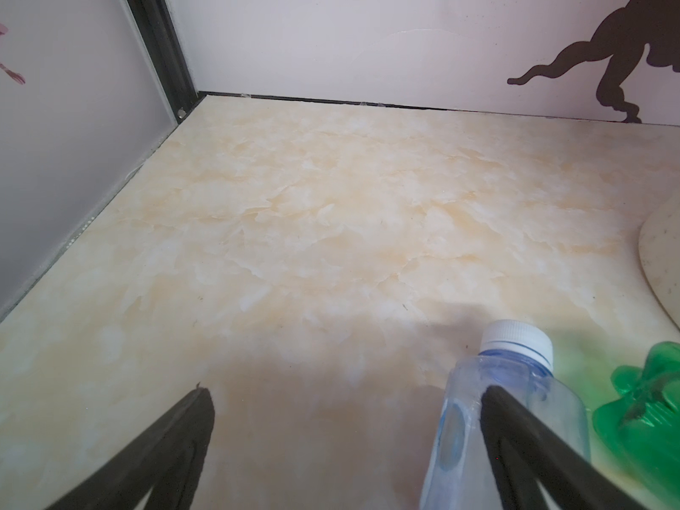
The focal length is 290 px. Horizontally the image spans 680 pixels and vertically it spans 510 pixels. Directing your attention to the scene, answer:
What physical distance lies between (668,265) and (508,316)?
0.380 feet

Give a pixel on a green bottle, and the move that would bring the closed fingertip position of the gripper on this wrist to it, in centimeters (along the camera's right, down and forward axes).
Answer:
[673, 419], offset (13.1, 1.4, 1.7)

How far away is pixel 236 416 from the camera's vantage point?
6.13 inches

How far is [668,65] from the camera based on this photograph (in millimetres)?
344

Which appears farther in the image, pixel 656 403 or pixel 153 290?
pixel 153 290

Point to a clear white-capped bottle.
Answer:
(461, 419)

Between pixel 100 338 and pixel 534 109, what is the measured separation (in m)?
0.528

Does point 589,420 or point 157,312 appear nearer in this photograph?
point 589,420

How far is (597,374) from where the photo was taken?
16.8cm

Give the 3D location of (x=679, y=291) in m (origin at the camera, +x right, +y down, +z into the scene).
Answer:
(0.222, 0.022, 0.183)

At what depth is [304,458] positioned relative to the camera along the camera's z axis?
0.475 ft

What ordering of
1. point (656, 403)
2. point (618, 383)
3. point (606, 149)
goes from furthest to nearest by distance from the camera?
point (606, 149)
point (618, 383)
point (656, 403)

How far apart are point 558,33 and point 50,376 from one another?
1.844 feet

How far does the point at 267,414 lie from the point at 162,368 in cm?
6.8

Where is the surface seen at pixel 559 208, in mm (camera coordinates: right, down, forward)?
(199, -40, 254)

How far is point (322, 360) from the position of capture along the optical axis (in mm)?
173

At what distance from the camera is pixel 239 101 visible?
0.373 meters

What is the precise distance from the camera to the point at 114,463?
65 millimetres

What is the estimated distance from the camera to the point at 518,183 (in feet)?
0.903
